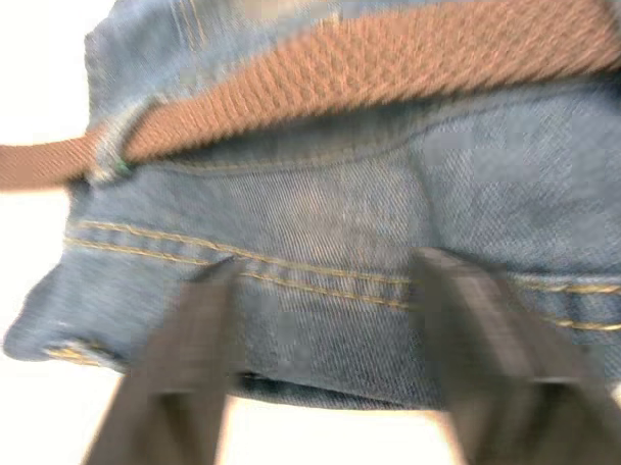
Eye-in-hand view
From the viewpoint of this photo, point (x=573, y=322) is 0.081 metres away.
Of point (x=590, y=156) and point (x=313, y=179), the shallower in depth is point (x=590, y=156).
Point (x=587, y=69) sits 0.087 metres from the camera.
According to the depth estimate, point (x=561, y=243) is 0.084 metres from the camera.
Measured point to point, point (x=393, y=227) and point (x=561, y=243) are 0.038 metres apart.
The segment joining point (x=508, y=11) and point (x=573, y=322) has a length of 0.075 metres.
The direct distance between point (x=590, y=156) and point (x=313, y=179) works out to 0.069 metres.
